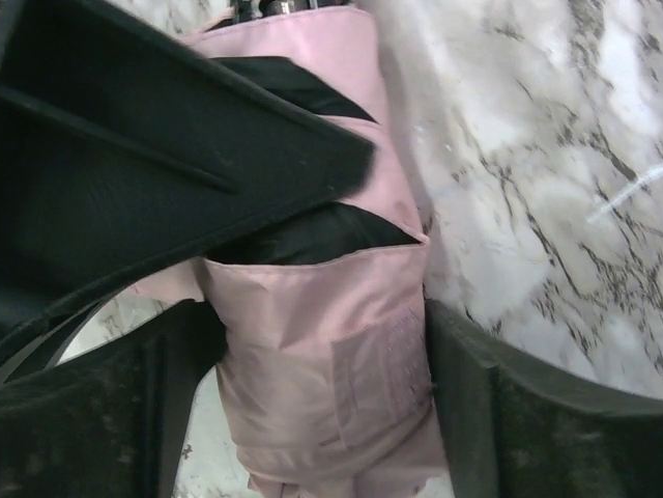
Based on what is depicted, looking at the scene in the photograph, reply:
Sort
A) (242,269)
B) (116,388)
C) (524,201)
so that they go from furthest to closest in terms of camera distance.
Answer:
(524,201) > (242,269) > (116,388)

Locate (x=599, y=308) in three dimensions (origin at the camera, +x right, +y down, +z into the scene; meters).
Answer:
(0.078, 0.017, 0.130)

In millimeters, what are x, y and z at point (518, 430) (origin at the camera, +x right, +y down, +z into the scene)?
(31, 30, 73)

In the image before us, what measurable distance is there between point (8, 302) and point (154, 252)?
0.093ft

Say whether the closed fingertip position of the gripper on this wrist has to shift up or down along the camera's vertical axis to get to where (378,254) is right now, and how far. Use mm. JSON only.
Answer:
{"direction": "up", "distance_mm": 18}

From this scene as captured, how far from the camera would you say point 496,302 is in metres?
0.143

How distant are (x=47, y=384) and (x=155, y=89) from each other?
0.062 m

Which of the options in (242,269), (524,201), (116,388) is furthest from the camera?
(524,201)

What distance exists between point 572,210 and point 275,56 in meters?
0.094

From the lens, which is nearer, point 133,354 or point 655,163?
point 133,354

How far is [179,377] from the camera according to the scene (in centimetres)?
12.2

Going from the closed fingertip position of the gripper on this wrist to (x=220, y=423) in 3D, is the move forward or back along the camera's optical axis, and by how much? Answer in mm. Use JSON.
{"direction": "forward", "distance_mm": 56}

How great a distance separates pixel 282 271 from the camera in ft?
0.368

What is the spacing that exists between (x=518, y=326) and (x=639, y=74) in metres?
0.077

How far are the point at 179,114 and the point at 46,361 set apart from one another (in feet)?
0.298

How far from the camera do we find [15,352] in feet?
0.276

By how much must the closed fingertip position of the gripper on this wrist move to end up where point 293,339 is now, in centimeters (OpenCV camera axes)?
(-0.4, 0.4, -3.2)

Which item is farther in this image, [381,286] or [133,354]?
[381,286]

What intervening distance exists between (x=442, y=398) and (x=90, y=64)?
11.6cm

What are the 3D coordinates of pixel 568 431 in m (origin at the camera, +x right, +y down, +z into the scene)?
(0.031, 0.024, 0.058)

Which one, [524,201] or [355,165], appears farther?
[524,201]

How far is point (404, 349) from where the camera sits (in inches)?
4.99

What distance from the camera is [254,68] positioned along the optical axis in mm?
118

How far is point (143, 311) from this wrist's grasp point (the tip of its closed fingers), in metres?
0.110

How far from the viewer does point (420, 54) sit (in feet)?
0.470

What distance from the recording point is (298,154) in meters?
0.108

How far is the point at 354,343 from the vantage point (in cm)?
11.9
